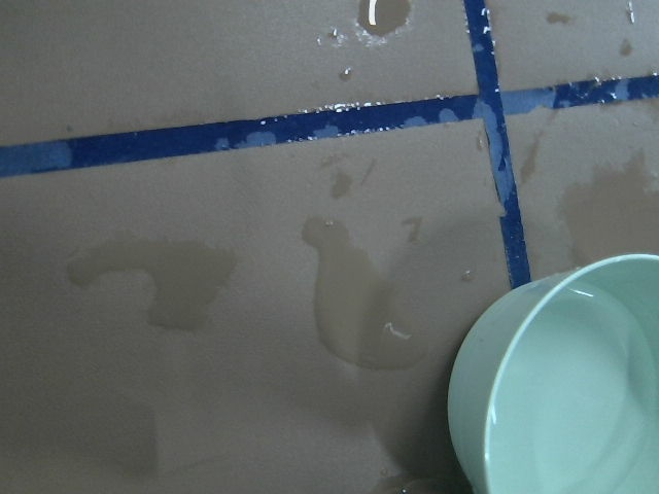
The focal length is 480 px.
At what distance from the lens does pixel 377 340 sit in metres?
0.183

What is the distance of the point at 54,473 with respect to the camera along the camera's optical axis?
0.154 meters

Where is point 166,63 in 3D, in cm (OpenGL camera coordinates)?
(-5.6, 6.4, -16.4)

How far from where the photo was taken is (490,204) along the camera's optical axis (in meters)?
0.196

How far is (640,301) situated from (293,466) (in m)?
0.149

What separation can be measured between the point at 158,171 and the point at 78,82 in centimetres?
3.7

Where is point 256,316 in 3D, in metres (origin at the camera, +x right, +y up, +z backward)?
(-0.026, -0.024, -0.172)

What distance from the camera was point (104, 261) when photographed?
15.9 centimetres

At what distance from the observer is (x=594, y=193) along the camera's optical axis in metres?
0.209

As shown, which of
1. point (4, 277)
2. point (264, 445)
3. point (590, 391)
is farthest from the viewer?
point (590, 391)

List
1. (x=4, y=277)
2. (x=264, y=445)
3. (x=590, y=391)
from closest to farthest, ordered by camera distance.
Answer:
(x=4, y=277)
(x=264, y=445)
(x=590, y=391)

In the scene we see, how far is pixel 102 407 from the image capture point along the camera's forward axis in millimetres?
158

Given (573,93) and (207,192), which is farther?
(573,93)

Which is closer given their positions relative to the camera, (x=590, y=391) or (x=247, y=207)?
(x=247, y=207)

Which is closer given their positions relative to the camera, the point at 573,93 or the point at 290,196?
the point at 290,196

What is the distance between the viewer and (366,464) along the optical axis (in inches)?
7.16

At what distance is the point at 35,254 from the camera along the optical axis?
153 mm

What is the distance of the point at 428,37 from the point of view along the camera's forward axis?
7.45 inches

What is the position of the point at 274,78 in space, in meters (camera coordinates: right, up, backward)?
(-0.020, 0.062, -0.174)

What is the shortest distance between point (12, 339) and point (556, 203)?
0.688 feet

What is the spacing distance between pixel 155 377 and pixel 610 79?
224 mm

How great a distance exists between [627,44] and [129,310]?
0.777 feet

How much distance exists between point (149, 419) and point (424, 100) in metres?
0.155
